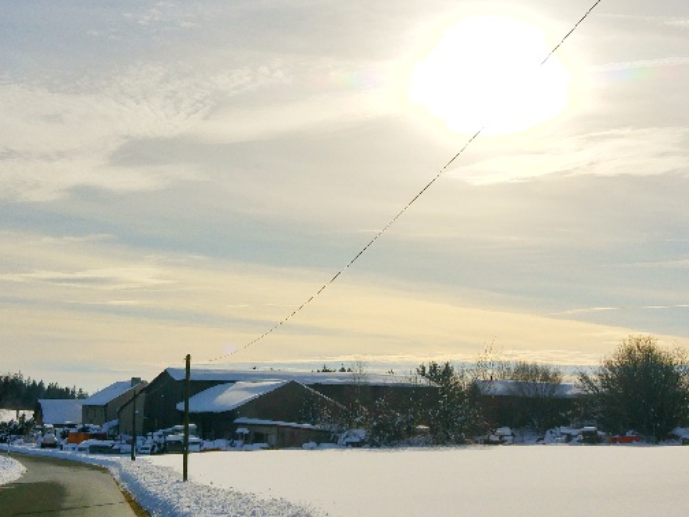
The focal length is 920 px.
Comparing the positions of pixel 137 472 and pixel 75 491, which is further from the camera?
pixel 137 472

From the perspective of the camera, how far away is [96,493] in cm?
3781

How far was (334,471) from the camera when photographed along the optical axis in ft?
166

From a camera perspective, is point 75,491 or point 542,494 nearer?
point 542,494

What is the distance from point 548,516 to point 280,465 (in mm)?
34748

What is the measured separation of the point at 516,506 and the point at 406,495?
5.62 m

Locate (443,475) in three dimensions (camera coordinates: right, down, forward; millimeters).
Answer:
(4797, 10468, 45033)

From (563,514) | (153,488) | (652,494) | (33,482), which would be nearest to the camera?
(563,514)

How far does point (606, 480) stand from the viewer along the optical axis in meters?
39.1

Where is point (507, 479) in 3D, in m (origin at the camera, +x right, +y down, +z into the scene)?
(7.22, 9.74, 41.13)

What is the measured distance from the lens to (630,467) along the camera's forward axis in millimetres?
49273

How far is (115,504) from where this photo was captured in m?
32.3

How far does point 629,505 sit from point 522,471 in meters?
19.6

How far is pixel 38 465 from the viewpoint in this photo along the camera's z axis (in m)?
63.2

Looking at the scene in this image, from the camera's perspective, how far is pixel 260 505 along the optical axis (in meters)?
27.2

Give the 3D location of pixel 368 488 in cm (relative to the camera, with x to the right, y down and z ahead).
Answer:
(94, 900, 3644)

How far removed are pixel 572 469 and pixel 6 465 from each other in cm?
3551

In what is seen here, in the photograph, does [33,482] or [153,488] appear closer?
[153,488]

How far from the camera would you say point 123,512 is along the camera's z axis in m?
29.0

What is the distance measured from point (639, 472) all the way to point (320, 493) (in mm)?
17849

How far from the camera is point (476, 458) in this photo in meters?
63.7

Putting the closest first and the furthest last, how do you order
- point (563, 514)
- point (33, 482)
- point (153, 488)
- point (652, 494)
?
1. point (563, 514)
2. point (652, 494)
3. point (153, 488)
4. point (33, 482)

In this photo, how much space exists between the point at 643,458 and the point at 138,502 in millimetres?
37375
